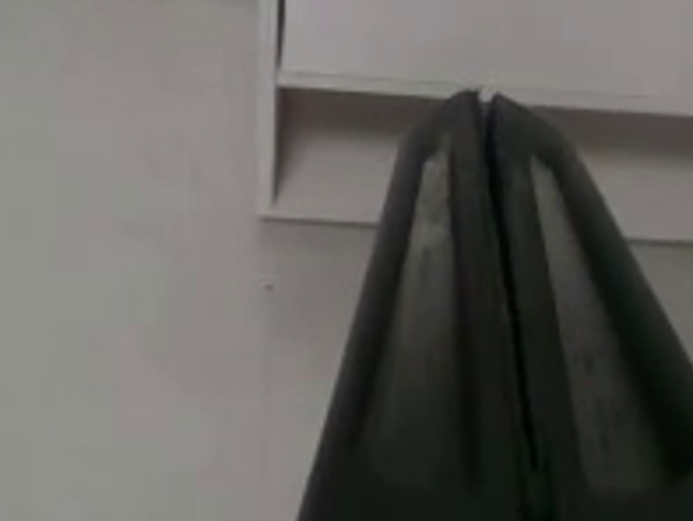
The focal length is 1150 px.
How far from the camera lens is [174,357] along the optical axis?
2.434 feet

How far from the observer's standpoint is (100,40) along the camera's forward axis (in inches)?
33.83

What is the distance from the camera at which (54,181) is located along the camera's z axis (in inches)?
31.45

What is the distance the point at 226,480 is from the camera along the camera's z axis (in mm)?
705

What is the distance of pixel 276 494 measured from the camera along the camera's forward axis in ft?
2.304

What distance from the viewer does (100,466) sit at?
70.2cm

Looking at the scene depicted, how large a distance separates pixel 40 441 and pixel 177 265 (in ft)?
0.475

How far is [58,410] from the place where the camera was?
2.350 ft

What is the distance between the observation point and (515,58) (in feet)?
2.105

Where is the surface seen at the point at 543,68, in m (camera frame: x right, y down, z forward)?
(0.112, -0.110, 0.650)

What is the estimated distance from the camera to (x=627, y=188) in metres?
0.800

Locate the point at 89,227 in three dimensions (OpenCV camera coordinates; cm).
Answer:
(-17.3, -2.4, 78.3)

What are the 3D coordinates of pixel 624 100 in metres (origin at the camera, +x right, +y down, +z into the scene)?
(0.165, -0.096, 0.675)
